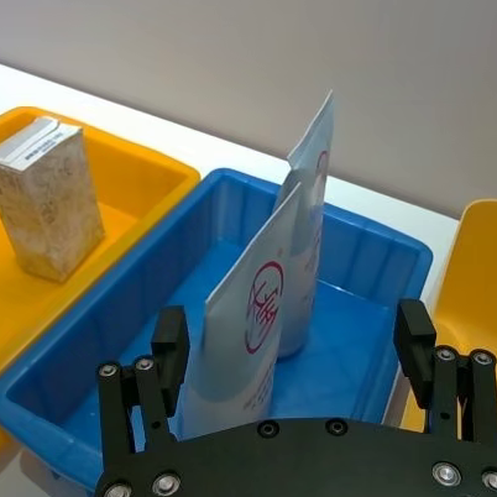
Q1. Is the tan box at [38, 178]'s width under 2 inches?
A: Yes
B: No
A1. B

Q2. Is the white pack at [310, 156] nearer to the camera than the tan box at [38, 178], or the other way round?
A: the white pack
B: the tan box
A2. A

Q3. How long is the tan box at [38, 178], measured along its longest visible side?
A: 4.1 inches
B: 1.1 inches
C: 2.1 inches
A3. A

